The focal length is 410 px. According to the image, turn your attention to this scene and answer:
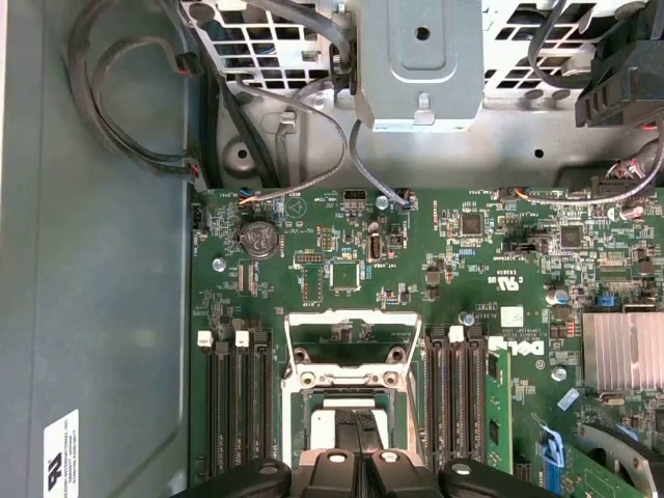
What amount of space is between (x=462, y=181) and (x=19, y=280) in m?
0.226

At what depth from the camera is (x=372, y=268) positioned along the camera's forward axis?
23.7 cm

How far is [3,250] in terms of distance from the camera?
106mm

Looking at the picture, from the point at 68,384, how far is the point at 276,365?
0.118 metres

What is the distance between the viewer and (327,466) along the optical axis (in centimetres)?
10.3

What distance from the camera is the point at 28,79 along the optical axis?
11.5cm

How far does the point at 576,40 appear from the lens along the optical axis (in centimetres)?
19.6

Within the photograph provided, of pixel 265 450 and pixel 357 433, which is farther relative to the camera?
pixel 265 450

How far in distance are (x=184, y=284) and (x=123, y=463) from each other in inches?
3.71

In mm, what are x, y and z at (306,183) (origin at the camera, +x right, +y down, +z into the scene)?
(-14, -38, 219)

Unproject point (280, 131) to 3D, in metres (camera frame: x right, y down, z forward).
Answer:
(-0.032, -0.075, 0.253)

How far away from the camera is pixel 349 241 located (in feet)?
0.777

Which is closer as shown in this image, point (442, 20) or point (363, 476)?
point (363, 476)

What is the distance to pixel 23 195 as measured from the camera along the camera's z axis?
4.44 inches

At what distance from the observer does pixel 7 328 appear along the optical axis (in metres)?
0.106

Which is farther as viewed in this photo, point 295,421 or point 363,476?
point 295,421

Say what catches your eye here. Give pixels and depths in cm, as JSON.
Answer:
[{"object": "cpu cover", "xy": [348, 317], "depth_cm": 23.3}, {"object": "finned heatsink", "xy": [624, 350], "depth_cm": 22.3}]

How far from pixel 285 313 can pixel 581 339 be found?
0.561 ft
